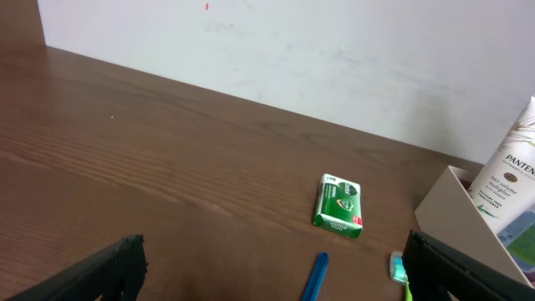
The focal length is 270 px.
What's the remaining forward stroke to the razor at (315, 277) in centimetres?
12
The razor at (315, 277) — how much sideways and how much up or down to line up in centimetres?
right: 5 and down: 16
